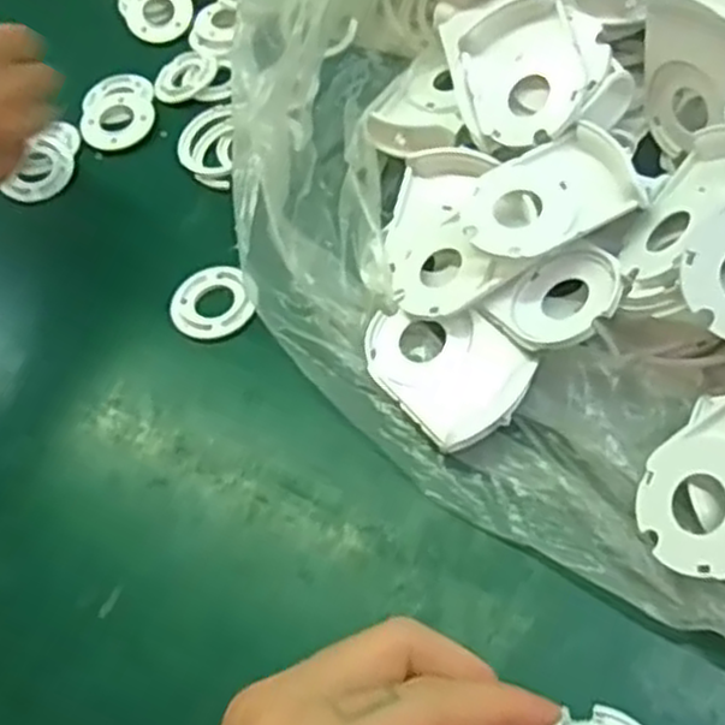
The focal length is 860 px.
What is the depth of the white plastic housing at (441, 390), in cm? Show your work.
Edge pixels: (366, 365), (537, 365)
Actual span ≈ 8.0 cm
Span in the image = 537 - 366 = 171 px
Depth = focal length × actual span / span in the image = 860 × 8.0 / 171 = 40.2 cm
